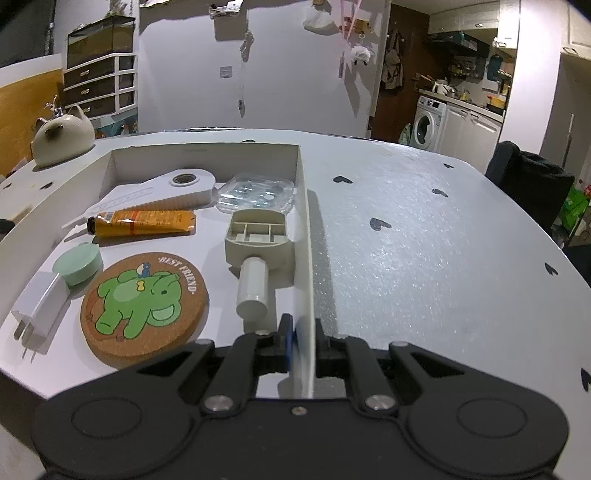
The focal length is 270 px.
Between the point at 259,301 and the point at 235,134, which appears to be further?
the point at 235,134

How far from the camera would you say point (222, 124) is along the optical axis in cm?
115.9

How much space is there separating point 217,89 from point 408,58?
2665mm

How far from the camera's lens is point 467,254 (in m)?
0.26

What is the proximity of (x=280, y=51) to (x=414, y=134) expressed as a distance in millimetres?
2294

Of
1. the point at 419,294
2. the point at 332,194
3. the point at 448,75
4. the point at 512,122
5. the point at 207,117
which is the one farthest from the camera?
the point at 448,75

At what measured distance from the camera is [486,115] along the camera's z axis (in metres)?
1.55

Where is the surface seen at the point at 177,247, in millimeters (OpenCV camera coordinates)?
(-110, -8, 227)

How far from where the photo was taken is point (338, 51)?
94.6 centimetres

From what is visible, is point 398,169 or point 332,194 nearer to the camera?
point 332,194

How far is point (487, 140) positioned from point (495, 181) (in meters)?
1.60

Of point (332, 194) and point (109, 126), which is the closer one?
point (332, 194)

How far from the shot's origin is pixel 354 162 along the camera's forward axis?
0.45 metres

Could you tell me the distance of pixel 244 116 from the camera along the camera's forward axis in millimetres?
1142

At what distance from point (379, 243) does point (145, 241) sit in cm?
22.5

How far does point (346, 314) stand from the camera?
0.19 meters

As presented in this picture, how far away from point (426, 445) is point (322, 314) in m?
0.15

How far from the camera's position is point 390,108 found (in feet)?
9.13

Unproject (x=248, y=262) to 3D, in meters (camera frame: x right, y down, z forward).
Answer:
(-0.037, 0.005, 0.190)

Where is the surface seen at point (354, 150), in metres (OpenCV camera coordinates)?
(0.103, -0.207, 0.503)

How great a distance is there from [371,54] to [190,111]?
2.882ft

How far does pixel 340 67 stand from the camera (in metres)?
1.00

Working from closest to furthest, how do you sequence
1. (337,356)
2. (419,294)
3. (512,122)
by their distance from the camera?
(337,356) < (419,294) < (512,122)
